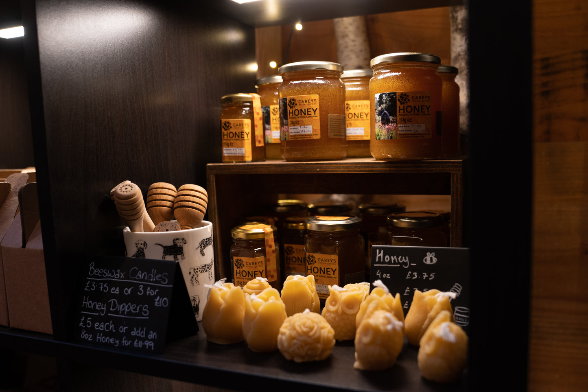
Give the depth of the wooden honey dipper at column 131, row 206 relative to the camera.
56.5 cm
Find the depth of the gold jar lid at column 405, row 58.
58.7 cm
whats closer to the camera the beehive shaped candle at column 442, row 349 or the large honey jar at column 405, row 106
the beehive shaped candle
